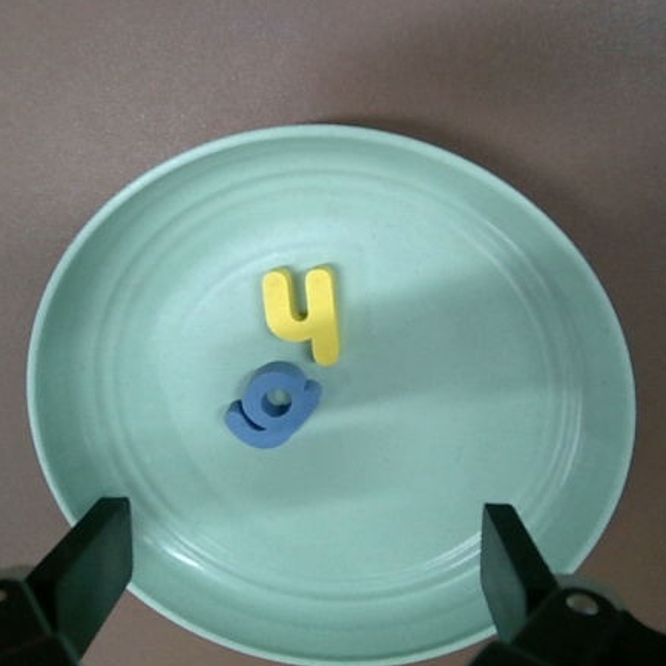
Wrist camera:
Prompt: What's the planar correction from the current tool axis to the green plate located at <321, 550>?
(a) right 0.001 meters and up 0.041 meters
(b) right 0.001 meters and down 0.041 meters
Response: (b) right 0.001 meters and down 0.041 meters

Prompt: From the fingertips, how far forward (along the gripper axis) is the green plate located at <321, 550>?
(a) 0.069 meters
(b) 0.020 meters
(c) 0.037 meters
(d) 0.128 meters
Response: (a) 0.069 meters

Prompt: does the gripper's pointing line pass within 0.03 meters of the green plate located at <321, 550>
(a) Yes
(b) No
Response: (b) No

